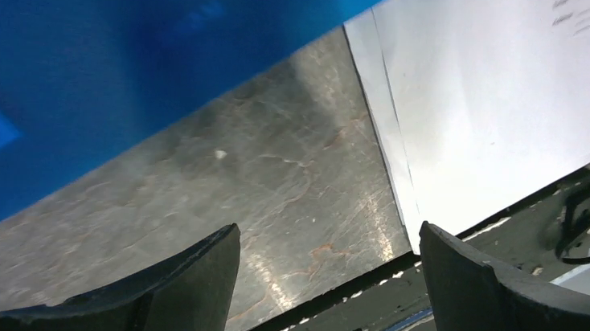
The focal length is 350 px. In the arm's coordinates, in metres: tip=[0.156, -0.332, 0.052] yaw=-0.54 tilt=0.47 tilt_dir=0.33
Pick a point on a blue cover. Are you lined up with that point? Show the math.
Blue cover: at (109, 63)
Where the gripper would land: (303, 182)
Gap right in the picture ≈ -0.073 m
Gap up in the picture ≈ 0.067 m
Picture right, in the arm's axes = (cos(yaw), sin(yaw)) = (cos(-0.54), sin(-0.54)) = (0.858, -0.514)
Picture up, in the arm's axes = (-sin(yaw), cos(yaw)) = (0.514, 0.858)
Move = gap right · picture right + gap up · picture up = -0.073 · (0.858, -0.514) + 0.067 · (0.514, 0.858) = (-0.028, 0.095) m
New position = tip + move = (0.156, -0.332) + (-0.028, 0.095) = (0.128, -0.237) m
Distance to move = √((-0.028)² + 0.095²) = 0.099 m
Lined up (within 0.02 m)? 0.099 ≥ 0.02, so no
